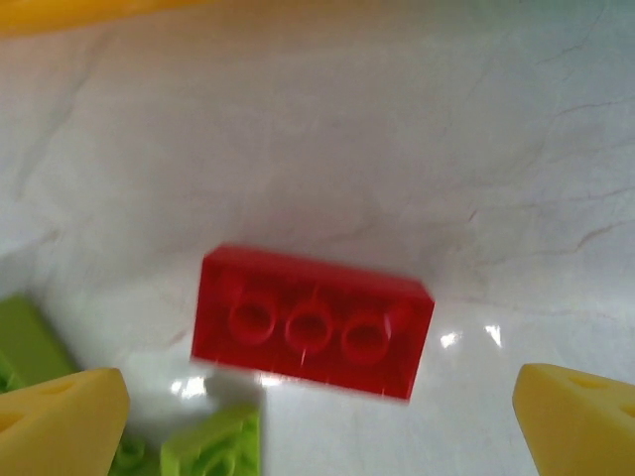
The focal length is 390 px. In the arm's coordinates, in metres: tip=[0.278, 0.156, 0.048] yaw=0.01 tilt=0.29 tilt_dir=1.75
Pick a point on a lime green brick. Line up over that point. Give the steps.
Lime green brick: pixel (203, 447)
Where the gripper would land: (321, 352)
Gap right in the image ~ -0.035 m
Gap up in the image ~ -0.032 m
Image right, in the arm's axes = (cos(yaw), sin(yaw)) = (cos(0.01), sin(0.01)) = (1.000, 0.010)
Image up, in the arm's axes = (-sin(yaw), cos(yaw)) = (-0.010, 1.000)
Move = gap right * image right + gap up * image up = -0.035 * (1.000, 0.010) + (-0.032) * (-0.010, 1.000) = (-0.035, -0.032) m
Target = tip + move = (0.278, 0.156) + (-0.035, -0.032) = (0.243, 0.124) m
Length of the move = sqrt((-0.035)**2 + (-0.032)**2) = 0.047 m
Lined up before the move (within 0.02 m)? 0.047 >= 0.02, so no
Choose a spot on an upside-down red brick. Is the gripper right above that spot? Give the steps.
Upside-down red brick: pixel (313, 321)
Where the gripper would land: (321, 352)
Gap right in the image ~ -0.002 m
Gap up in the image ~ 0.009 m
Image right, in the arm's axes = (cos(yaw), sin(yaw)) = (cos(0.01), sin(0.01)) = (1.000, 0.010)
Image up, in the arm's axes = (-sin(yaw), cos(yaw)) = (-0.010, 1.000)
Move = gap right * image right + gap up * image up = -0.002 * (1.000, 0.010) + 0.009 * (-0.010, 1.000) = (-0.002, 0.009) m
Target = tip + move = (0.278, 0.156) + (-0.002, 0.009) = (0.276, 0.165) m
Length of the move = sqrt((-0.002)**2 + 0.009**2) = 0.009 m
Lined up (within 0.02 m)? 0.009 < 0.02, so yes
